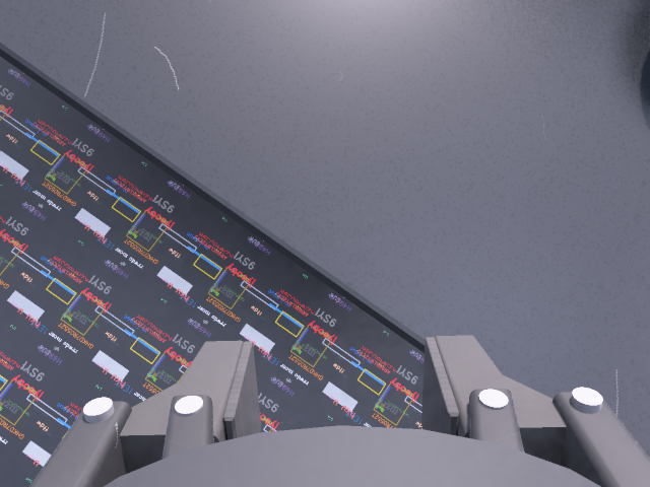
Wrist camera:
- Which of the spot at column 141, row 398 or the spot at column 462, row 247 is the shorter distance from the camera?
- the spot at column 462, row 247
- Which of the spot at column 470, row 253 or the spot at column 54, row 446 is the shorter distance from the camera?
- the spot at column 470, row 253
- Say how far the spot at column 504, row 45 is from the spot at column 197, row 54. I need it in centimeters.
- 14.8 cm
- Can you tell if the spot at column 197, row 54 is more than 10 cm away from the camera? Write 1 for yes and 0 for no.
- 1
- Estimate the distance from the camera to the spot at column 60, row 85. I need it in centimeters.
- 23.8 cm
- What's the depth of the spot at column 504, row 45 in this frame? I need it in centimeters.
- 26.1 cm
